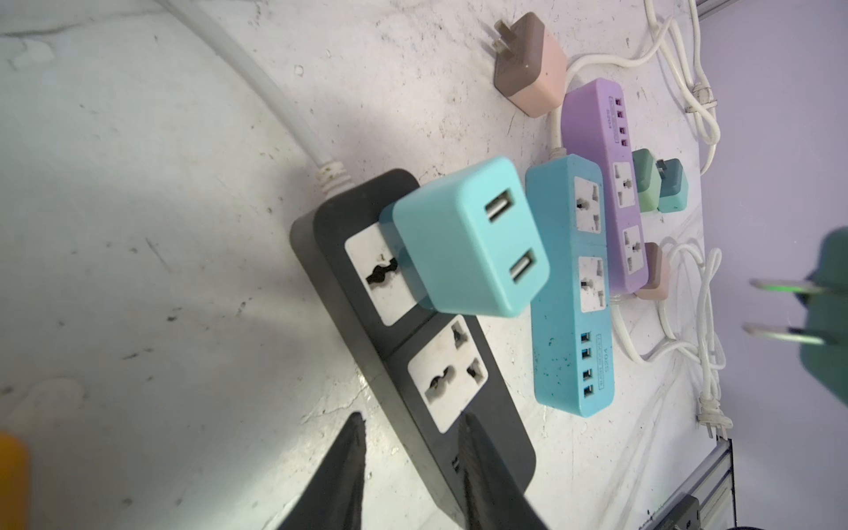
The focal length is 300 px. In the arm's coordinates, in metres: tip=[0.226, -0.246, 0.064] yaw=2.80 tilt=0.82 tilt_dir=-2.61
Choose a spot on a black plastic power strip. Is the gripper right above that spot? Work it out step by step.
Black plastic power strip: at (384, 346)
Where the gripper would land: (353, 395)
Gap right in the picture ≈ -0.002 m
Gap up in the picture ≈ 0.024 m
Picture right, in the arm's axes = (cos(yaw), sin(yaw)) = (cos(2.80), sin(2.80)) = (-0.942, 0.335)
Picture up, in the arm's axes = (-sin(yaw), cos(yaw)) = (-0.335, -0.942)
Move = gap right × picture right + gap up × picture up = -0.002 × (-0.942, 0.335) + 0.024 × (-0.335, -0.942) = (-0.006, -0.023) m
Goal = tip + move = (0.226, -0.246) + (-0.006, -0.023) = (0.220, -0.269) m
Distance to move = √((-0.006)² + (-0.023)²) = 0.024 m
Lined up (within 0.02 m)? 0.024 ≥ 0.02, so no
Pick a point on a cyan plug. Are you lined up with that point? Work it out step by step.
Cyan plug: at (460, 232)
Where the gripper would land: (353, 395)
Gap right in the picture ≈ -0.003 m
Gap up in the picture ≈ 0.055 m
Picture right, in the arm's axes = (cos(yaw), sin(yaw)) = (cos(2.80), sin(2.80)) = (-0.942, 0.335)
Picture up, in the arm's axes = (-sin(yaw), cos(yaw)) = (-0.335, -0.942)
Move = gap right × picture right + gap up × picture up = -0.003 × (-0.942, 0.335) + 0.055 × (-0.335, -0.942) = (-0.016, -0.053) m
Goal = tip + move = (0.226, -0.246) + (-0.016, -0.053) = (0.210, -0.299) m
Distance to move = √((-0.016)² + (-0.053)²) = 0.055 m
Lined up (within 0.02 m)? 0.055 ≥ 0.02, so no
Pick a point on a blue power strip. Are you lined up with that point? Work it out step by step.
Blue power strip: at (572, 328)
Where the gripper would land: (353, 395)
Gap right in the picture ≈ 0.132 m
Gap up in the picture ≈ 0.022 m
Picture right, in the arm's axes = (cos(yaw), sin(yaw)) = (cos(2.80), sin(2.80)) = (-0.942, 0.335)
Picture up, in the arm's axes = (-sin(yaw), cos(yaw)) = (-0.335, -0.942)
Move = gap right × picture right + gap up × picture up = 0.132 × (-0.942, 0.335) + 0.022 × (-0.335, -0.942) = (-0.132, 0.023) m
Goal = tip + move = (0.226, -0.246) + (-0.132, 0.023) = (0.094, -0.223) m
Distance to move = √((-0.132)² + 0.023²) = 0.134 m
Lined up (within 0.02 m)? 0.134 ≥ 0.02, so no
